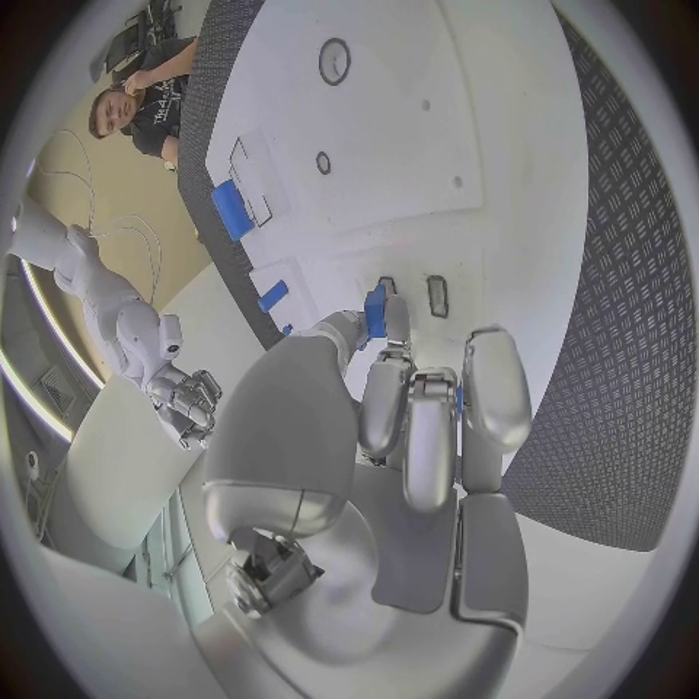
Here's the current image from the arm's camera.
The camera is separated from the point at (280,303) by 27.4 centimetres.
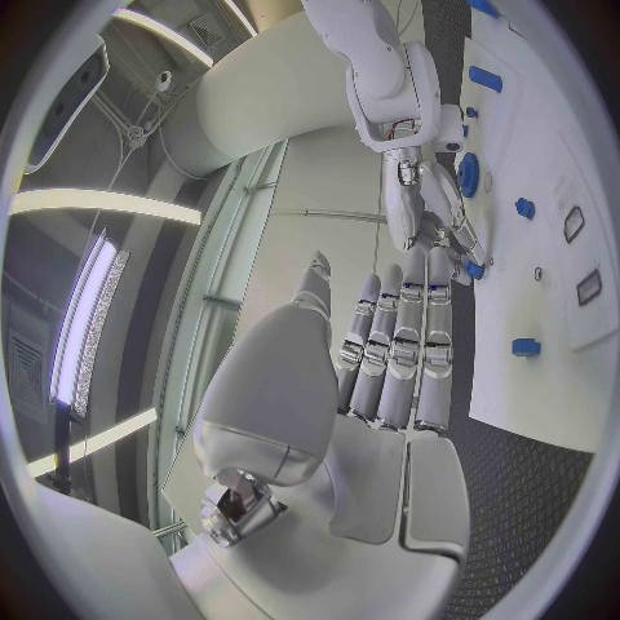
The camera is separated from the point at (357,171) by 117.7 centimetres.
